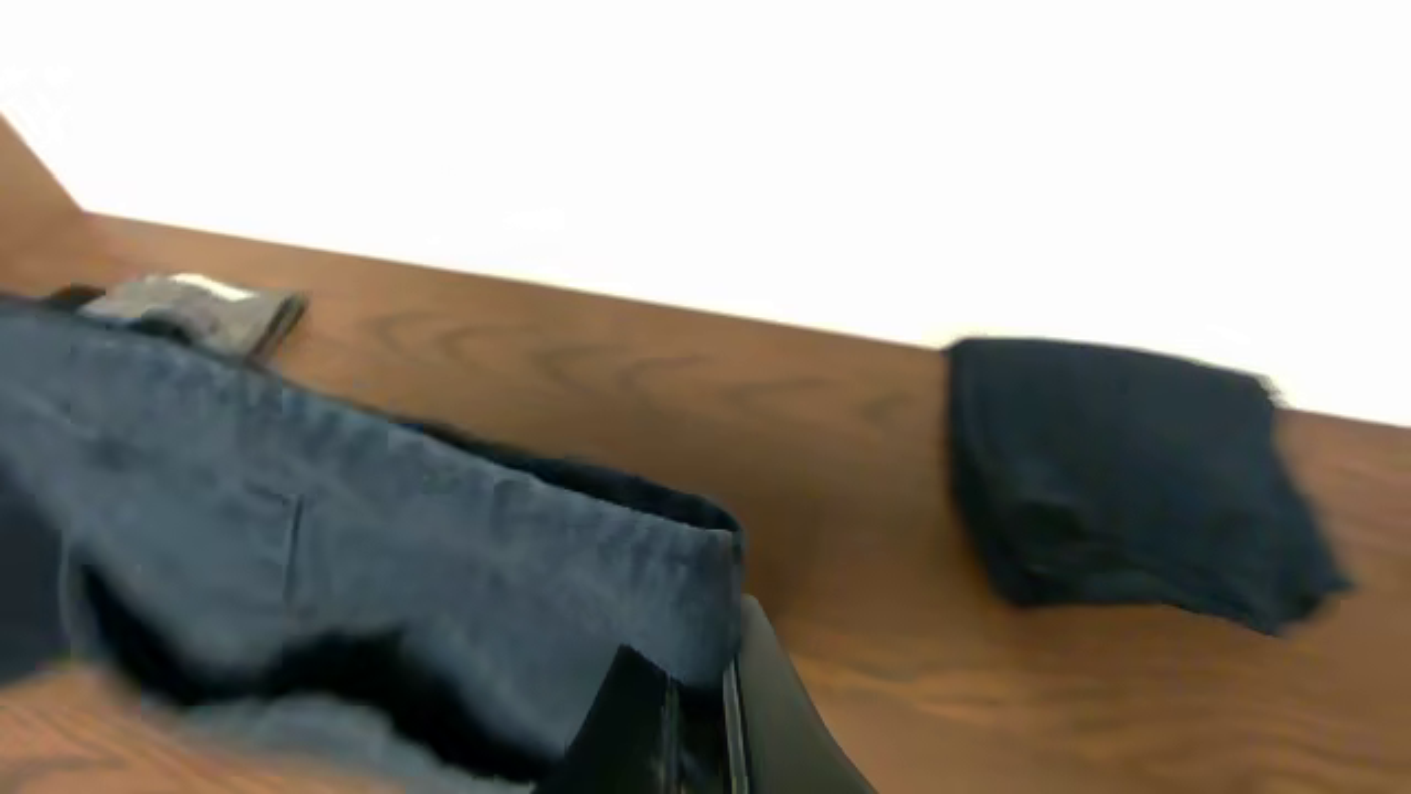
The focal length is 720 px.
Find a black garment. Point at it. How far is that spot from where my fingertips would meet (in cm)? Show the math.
Where the fingertips would meet: at (697, 656), depth ~ 9.5 cm
Black garment: at (1134, 506), depth ~ 55.2 cm
Ahead = object depth - fingertip depth = 55.2 - 9.5 = 45.7 cm
Right of the fingertips ~ 33.8 cm
Down from the fingertips ~ 5.2 cm
Total distance = sqrt(ahead**2 + right**2 + down**2) = sqrt(45.7**2 + 33.8**2 + 5.2**2) = 57.1 cm
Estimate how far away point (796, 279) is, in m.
0.69
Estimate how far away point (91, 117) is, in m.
0.80
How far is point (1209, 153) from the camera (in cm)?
50.2
